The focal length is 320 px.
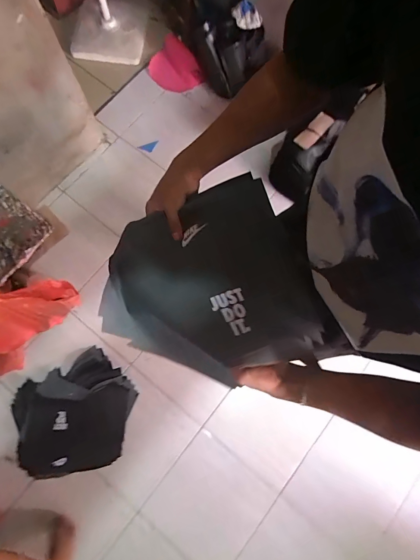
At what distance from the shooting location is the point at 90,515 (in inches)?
45.73

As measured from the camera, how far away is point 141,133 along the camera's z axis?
1.499 meters

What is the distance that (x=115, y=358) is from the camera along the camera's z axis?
4.416 ft

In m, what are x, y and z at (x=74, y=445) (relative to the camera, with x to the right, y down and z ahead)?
(-0.524, 0.639, 1.245)

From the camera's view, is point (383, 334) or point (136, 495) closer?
point (383, 334)

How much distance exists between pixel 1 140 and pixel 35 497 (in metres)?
1.302

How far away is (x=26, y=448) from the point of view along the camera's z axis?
1.223 metres

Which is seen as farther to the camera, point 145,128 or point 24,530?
point 145,128

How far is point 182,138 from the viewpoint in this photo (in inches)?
59.70

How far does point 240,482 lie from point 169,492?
0.271 metres

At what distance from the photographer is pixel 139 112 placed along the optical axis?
1505 millimetres

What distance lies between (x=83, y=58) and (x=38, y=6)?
0.616 m

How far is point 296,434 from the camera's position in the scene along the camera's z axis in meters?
1.280

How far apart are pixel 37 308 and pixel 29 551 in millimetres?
807

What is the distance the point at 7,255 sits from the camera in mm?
799

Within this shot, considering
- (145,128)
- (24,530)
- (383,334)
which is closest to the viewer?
(383,334)

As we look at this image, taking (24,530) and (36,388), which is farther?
(36,388)

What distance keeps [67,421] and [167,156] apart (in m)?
1.217

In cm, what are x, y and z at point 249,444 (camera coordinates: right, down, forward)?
(15.6, 65.1, 127.1)

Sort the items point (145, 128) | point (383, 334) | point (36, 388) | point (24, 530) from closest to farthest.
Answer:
point (383, 334) < point (24, 530) < point (36, 388) < point (145, 128)

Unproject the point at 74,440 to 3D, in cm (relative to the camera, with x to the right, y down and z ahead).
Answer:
(-52.5, 62.3, 124.9)

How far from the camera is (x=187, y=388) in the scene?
1332 mm

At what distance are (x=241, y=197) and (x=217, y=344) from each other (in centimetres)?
25.3
